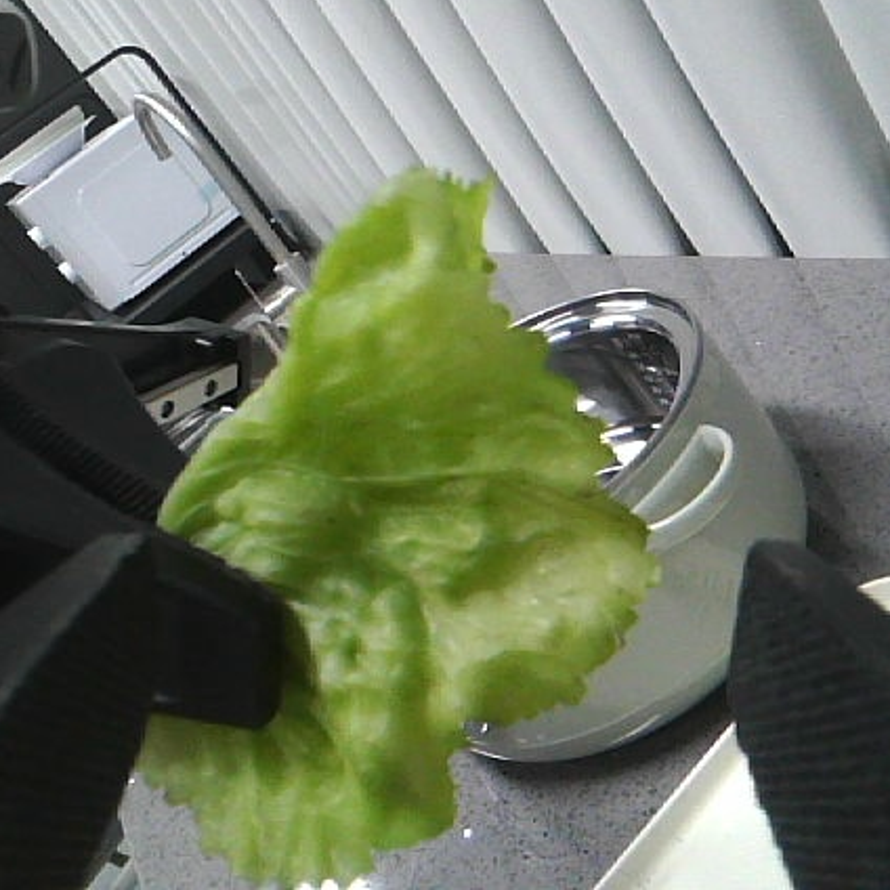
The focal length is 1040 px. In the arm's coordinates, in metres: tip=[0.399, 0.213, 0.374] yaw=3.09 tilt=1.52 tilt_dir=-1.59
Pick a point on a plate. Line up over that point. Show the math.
Plate: at (708, 838)
Going straight down, the gripper lands: below the picture
Error right in the picture ≈ -0.074 m
Error up in the picture ≈ 0.217 m
Picture right, in the arm's axes = (cos(yaw), sin(yaw)) = (cos(3.09), sin(3.09)) = (-0.999, 0.052)
Picture up, in the arm's axes = (-sin(yaw), cos(yaw)) = (-0.052, -0.999)
Move = error right × picture right + error up × picture up = -0.074 × (-0.999, 0.052) + 0.217 × (-0.052, -0.999) = (0.063, -0.221) m
Target = tip + move = (0.399, 0.213) + (0.063, -0.221) = (0.462, -0.008) m
Distance to move = √(0.063² + (-0.221)²) = 0.230 m
Lined up before moving (within 0.02 m)? 0.230 ≥ 0.02, so no
